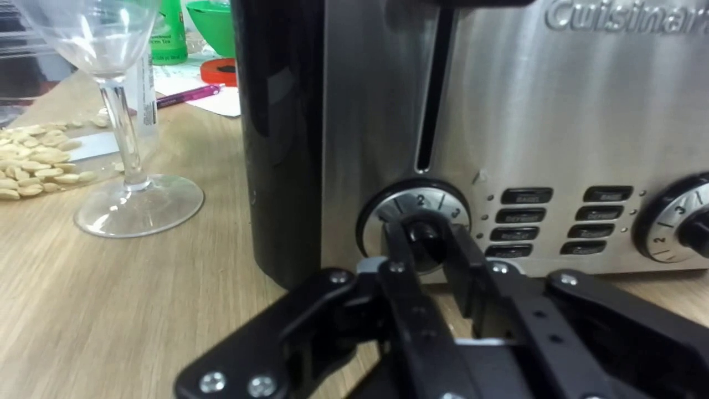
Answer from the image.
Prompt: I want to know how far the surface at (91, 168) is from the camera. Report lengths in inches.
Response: Roughly 12.7 in from the viewpoint.

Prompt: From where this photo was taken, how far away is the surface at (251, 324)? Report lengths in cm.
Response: That's 9.9 cm.

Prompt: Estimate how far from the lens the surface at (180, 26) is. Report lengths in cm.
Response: It's roughly 61.1 cm from the lens.

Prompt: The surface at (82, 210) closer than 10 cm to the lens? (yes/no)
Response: no

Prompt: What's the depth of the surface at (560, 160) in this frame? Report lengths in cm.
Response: It's roughly 17.0 cm from the lens.

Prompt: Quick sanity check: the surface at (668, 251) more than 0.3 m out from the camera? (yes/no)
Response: no

